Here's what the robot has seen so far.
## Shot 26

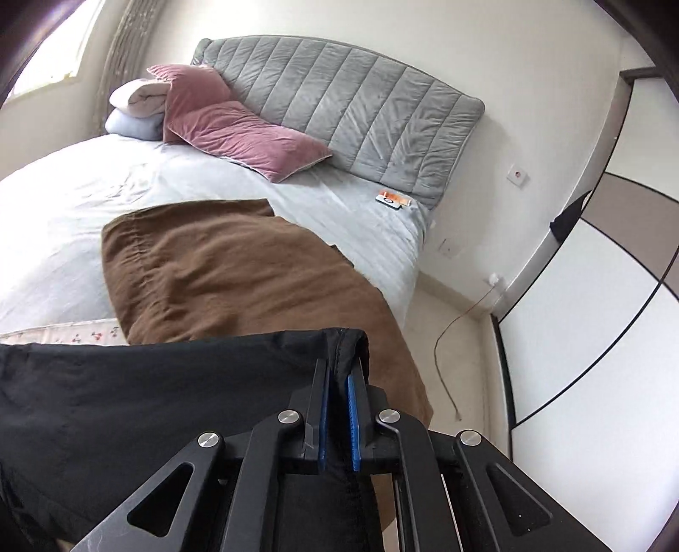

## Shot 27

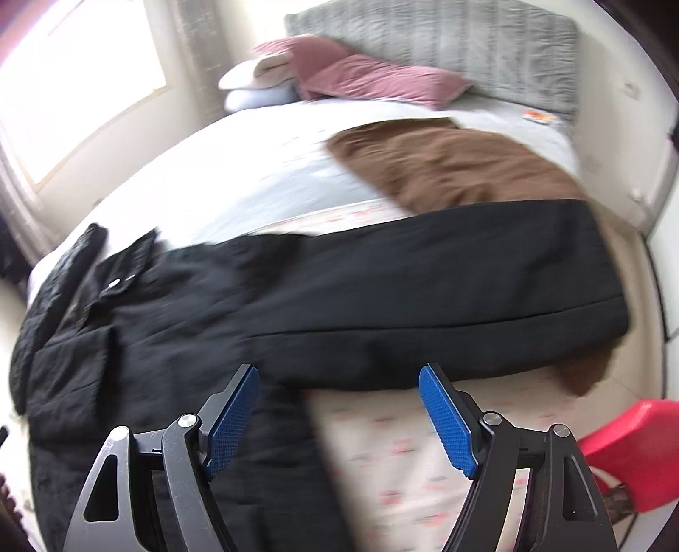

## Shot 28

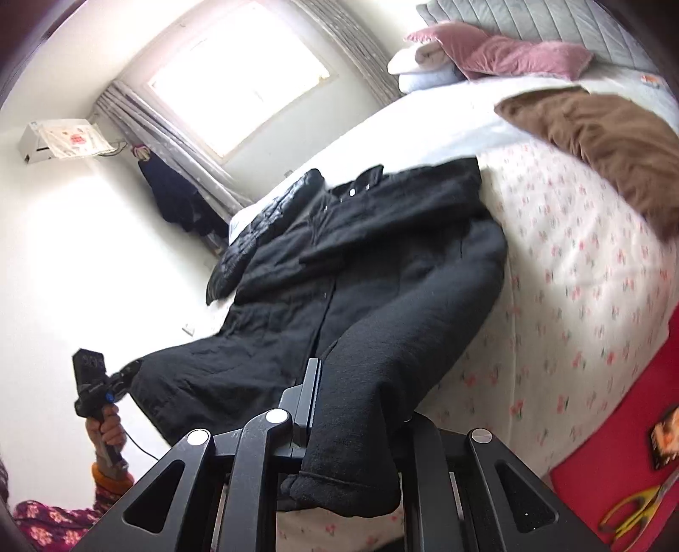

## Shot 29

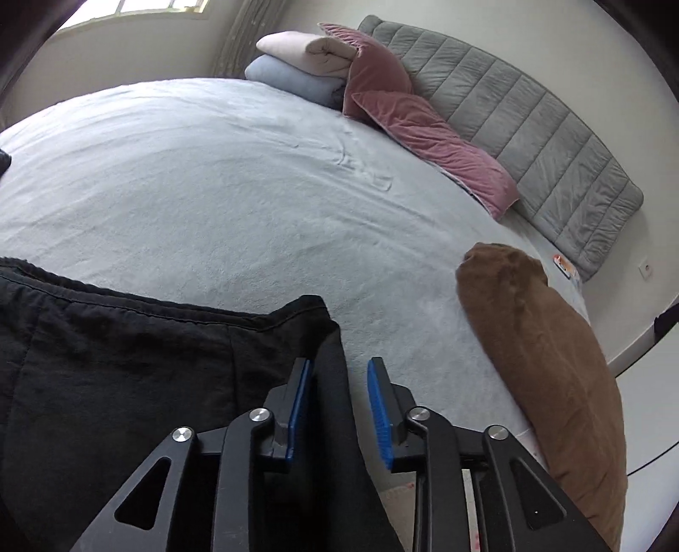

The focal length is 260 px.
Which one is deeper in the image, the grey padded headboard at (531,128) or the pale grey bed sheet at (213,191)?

grey padded headboard

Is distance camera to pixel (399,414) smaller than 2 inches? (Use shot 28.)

no

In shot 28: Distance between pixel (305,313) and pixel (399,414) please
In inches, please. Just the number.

15.5

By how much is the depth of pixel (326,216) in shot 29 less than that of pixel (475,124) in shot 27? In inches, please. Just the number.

13.8

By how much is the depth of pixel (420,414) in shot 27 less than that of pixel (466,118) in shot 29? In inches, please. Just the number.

26.5

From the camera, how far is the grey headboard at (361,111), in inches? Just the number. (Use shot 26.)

36.3

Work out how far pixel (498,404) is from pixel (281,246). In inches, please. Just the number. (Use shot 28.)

23.8

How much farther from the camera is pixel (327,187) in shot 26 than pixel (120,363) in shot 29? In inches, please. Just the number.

30.8

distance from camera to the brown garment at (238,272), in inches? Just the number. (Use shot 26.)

11.6

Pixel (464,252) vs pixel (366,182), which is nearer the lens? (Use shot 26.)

pixel (366,182)

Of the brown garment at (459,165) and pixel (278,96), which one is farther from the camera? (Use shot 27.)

pixel (278,96)

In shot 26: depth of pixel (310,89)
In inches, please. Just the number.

36.0

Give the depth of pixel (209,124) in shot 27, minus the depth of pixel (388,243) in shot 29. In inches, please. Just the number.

61.1

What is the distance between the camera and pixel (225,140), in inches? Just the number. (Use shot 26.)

31.9

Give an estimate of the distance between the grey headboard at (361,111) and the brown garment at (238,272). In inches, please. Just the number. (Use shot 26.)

39.2

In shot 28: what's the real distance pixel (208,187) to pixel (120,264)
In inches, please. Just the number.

46.5

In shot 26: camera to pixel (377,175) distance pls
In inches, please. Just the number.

41.2

